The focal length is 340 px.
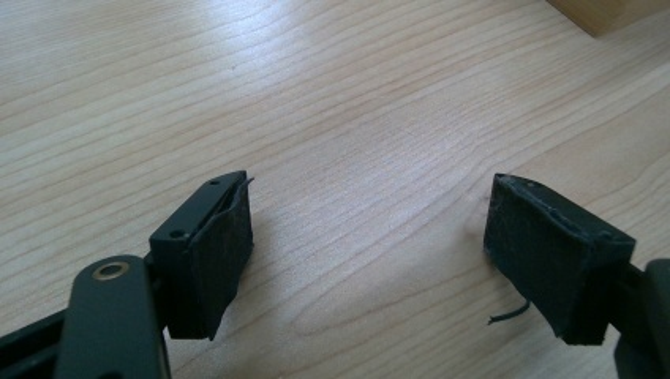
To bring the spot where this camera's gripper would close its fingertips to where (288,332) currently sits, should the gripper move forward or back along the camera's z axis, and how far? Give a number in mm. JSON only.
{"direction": "back", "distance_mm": 18}

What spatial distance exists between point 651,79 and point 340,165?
0.431 ft

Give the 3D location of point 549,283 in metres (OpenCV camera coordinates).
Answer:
(0.044, 0.019, 0.071)

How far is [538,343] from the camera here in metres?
0.094

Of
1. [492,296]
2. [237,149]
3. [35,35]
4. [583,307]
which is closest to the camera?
[583,307]

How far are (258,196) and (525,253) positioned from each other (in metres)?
0.079

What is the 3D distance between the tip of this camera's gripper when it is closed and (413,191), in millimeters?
18

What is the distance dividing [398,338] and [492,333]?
2.6 cm

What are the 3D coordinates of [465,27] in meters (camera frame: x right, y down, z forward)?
(0.057, -0.072, 0.151)

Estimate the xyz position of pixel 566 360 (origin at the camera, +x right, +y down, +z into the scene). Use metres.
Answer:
(0.063, 0.046, 0.092)

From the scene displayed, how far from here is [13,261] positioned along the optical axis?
0.105 meters

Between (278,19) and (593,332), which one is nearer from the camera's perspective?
(593,332)

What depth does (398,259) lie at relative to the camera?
0.105 meters

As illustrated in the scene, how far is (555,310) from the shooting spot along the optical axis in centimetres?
6.9

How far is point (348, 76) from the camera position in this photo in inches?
5.43

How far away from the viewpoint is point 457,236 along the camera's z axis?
10.8cm

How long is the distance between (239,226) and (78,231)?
0.211ft

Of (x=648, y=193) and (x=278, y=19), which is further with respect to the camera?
(x=278, y=19)

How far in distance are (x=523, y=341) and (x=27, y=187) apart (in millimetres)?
164

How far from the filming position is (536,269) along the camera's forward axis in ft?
0.243

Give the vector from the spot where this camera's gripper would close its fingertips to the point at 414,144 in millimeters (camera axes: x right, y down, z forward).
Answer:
(19, -24, 10)

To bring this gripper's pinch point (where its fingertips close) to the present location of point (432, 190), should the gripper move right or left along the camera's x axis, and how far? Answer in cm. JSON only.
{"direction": "right", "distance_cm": 2.3}

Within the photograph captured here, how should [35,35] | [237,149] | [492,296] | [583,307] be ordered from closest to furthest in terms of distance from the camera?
1. [583,307]
2. [492,296]
3. [237,149]
4. [35,35]

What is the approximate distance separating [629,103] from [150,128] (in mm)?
183

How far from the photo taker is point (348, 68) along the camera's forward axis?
0.140 metres

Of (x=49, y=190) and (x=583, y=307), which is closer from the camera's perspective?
(x=583, y=307)

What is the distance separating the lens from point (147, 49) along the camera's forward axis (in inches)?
5.69
